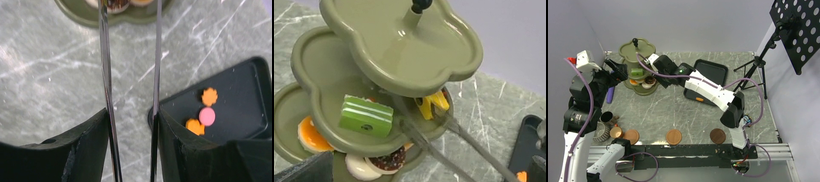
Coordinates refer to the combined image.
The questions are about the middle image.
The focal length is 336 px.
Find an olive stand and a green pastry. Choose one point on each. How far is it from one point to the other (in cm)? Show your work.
Olive stand: pixel (375, 16), depth ≈ 39.3 cm
Green pastry: pixel (366, 115), depth ≈ 42.3 cm
Difference across the image ≈ 11.7 cm
Depth difference = 42.3 − 39.3 = 3.0 cm
Total distance = √(difference across the image² + depth difference²) = √(11.7² + 3.0²) = 12.1 cm
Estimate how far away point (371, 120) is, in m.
0.425
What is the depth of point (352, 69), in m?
0.482
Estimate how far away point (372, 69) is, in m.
0.341
